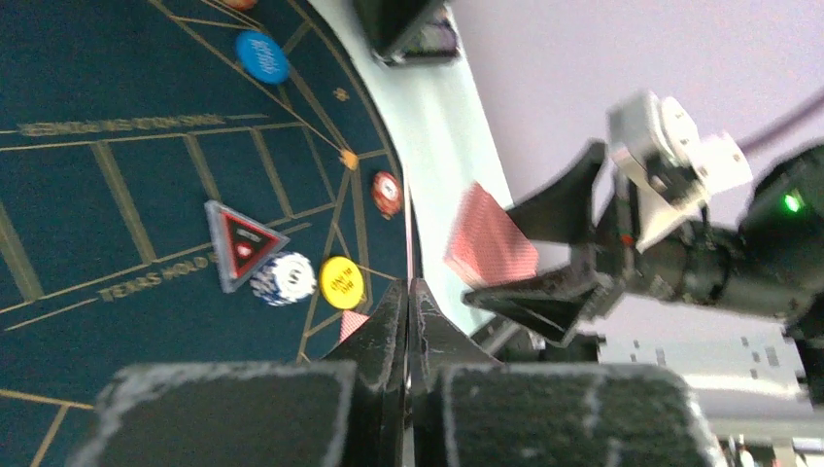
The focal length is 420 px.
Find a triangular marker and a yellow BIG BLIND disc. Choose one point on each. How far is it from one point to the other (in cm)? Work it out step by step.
Triangular marker: at (244, 240), depth ≈ 33.4 cm
Yellow BIG BLIND disc: at (341, 277), depth ≈ 41.1 cm
Difference across the image ≈ 7.5 cm
Depth difference = 41.1 − 33.4 = 7.7 cm
Distance = √(difference across the image² + depth difference²) = √(7.5² + 7.7²) = 10.7 cm
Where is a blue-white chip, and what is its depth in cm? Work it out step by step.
Position in the image: (284, 282)
Edges: (253, 290), (311, 268)
Size in pixels = √((311 − 253)² + (290 − 268)²) = 62 px
Physical size ≈ 4.9 cm
Depth = focal length × physical size / size in pixels = 420 × 4.9 / 62 = 33.2 cm
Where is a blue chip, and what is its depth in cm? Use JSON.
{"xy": [261, 55], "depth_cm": 39.9}
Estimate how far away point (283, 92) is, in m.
0.417
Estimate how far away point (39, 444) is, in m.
0.222
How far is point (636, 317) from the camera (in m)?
0.792
